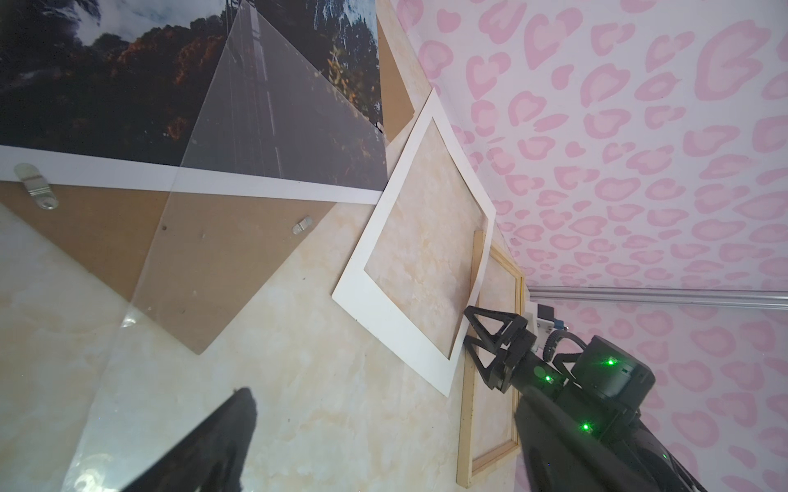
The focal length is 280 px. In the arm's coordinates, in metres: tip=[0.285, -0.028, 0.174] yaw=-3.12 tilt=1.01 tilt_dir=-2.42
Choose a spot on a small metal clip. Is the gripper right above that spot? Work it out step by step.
Small metal clip: at (299, 228)
Spot straight below the gripper: (201, 339)
Error right in the image ≈ 0.074 m
Error up in the image ≈ 0.085 m
Image right, in the arm's axes = (cos(yaw), sin(yaw)) = (cos(-3.12), sin(-3.12)) = (-1.000, -0.022)
Image up, in the arm's axes = (-sin(yaw), cos(yaw)) = (0.022, -1.000)
Move = error right * image right + error up * image up = 0.074 * (-1.000, -0.022) + 0.085 * (0.022, -1.000) = (-0.072, -0.087) m
Target = tip + move = (0.285, -0.028) + (-0.072, -0.087) = (0.213, -0.115) m
Distance to move = sqrt((-0.072)^2 + (-0.087)^2) = 0.113 m
Lined up (within 0.02 m)? 0.113 >= 0.02, so no
